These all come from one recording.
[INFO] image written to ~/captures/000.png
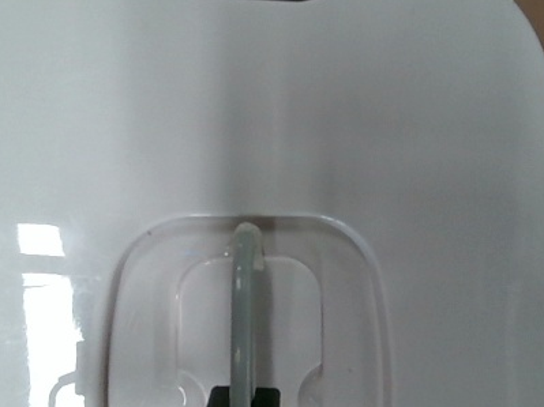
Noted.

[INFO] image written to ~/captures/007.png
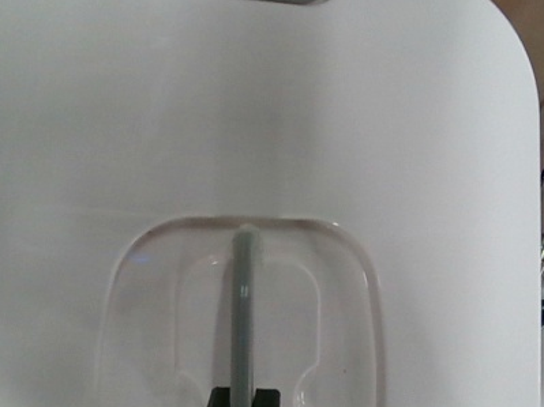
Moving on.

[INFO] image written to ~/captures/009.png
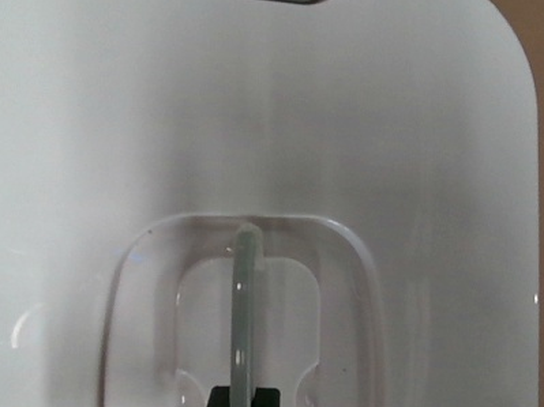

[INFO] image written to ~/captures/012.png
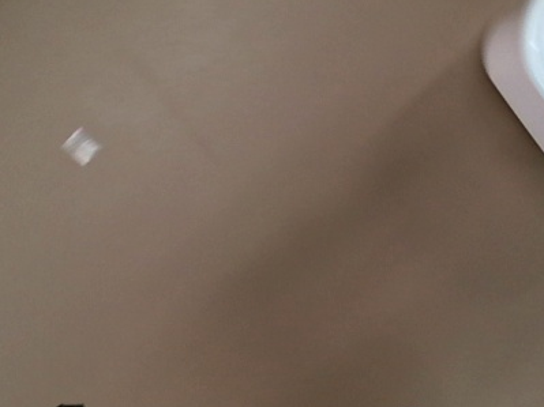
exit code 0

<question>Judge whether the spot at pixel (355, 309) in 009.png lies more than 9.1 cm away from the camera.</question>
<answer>yes</answer>
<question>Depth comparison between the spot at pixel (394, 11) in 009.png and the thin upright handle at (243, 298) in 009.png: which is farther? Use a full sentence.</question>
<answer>Measured from the camera, the farther of the spot at pixel (394, 11) in 009.png and the thin upright handle at (243, 298) in 009.png is the spot at pixel (394, 11) in 009.png.</answer>
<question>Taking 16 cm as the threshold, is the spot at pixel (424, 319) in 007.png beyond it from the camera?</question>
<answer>yes</answer>
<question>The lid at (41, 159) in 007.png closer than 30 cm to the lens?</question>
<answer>yes</answer>
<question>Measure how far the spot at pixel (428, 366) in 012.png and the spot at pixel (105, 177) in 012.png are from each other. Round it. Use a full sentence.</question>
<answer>The distance separating the spot at pixel (428, 366) in 012.png and the spot at pixel (105, 177) in 012.png is roughly 39 cm.</answer>
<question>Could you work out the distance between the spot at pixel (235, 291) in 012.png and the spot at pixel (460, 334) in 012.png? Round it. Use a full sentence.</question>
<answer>The segment joining the spot at pixel (235, 291) in 012.png and the spot at pixel (460, 334) in 012.png has a length of 25 cm.</answer>
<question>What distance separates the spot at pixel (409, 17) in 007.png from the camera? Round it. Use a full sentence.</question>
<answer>The depth of the spot at pixel (409, 17) in 007.png is 19 cm.</answer>
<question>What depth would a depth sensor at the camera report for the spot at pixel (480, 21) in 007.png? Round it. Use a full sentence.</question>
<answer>The distance between the camera and the spot at pixel (480, 21) in 007.png comes out to 20 cm.</answer>
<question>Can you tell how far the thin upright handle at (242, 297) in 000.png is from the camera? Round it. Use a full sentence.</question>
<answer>Looking through the camera, the thin upright handle at (242, 297) in 000.png is about 16 cm away.</answer>
